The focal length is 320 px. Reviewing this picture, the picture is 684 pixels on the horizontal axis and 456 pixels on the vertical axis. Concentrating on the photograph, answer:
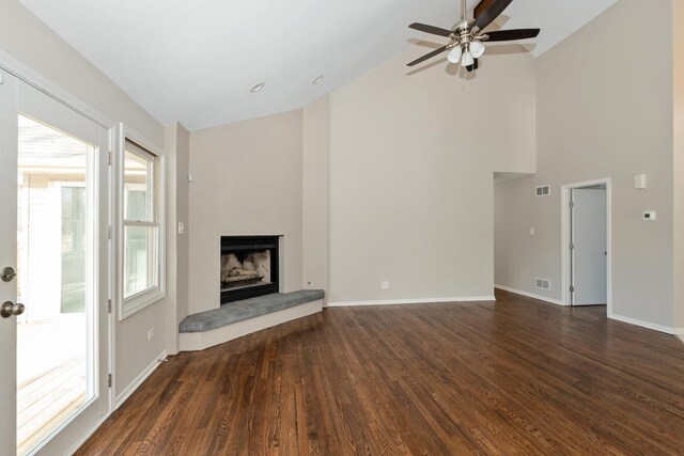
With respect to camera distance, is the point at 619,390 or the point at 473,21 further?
the point at 473,21

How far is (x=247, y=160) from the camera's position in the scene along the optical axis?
429cm

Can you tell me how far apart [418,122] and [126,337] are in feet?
16.7

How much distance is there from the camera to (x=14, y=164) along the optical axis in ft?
4.81

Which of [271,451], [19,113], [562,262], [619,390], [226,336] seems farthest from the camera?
[562,262]

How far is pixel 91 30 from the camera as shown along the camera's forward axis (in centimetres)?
177

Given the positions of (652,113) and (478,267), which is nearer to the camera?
(652,113)

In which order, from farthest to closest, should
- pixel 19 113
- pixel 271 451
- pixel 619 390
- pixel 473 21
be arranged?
pixel 473 21 → pixel 619 390 → pixel 271 451 → pixel 19 113

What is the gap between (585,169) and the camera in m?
5.08

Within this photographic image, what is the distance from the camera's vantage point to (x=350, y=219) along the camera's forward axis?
541cm

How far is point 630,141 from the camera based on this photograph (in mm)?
4402

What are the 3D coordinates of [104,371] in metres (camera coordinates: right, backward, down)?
(-1.59, -2.17, 0.96)

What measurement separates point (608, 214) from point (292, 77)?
15.7 feet

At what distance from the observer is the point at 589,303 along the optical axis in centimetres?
549

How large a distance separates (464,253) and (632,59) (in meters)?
3.51

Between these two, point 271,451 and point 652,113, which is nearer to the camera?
point 271,451

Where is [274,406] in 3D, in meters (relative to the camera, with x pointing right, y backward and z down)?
(-0.48, -2.29, 1.26)

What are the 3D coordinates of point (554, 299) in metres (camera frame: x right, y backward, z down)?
(3.68, -5.62, 1.24)

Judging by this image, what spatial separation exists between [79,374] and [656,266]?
19.6 feet

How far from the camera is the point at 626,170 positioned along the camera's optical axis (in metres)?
4.45

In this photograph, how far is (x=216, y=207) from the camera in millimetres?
3951

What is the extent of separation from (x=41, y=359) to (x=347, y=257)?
406 centimetres

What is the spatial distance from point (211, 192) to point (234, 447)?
281 centimetres
